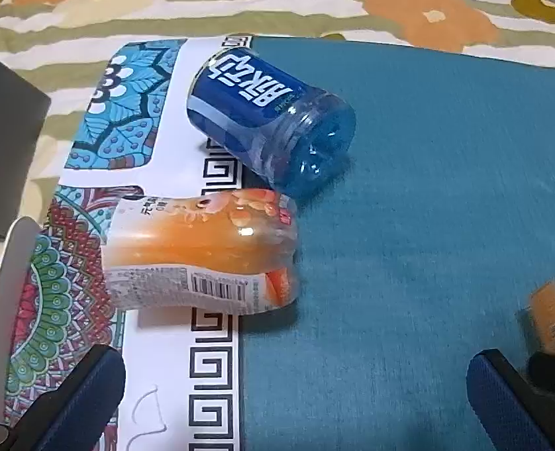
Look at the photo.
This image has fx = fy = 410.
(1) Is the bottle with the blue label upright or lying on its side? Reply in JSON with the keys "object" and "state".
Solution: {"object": "bottle with blue label", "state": "lying on its side"}
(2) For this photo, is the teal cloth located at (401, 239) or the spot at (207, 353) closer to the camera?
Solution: The spot at (207, 353), by the look of it.
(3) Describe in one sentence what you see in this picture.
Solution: Two small bottles, one blue and one orange, lie on a teal surface with a decorated white strip, with the dark tips of your gripper at the lower corners and a patterned fabric behind.
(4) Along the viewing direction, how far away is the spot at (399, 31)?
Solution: The spot at (399, 31) sits about 0.655 m away.
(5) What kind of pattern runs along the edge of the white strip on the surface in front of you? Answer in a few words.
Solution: A black, square-spiral Greek key pattern
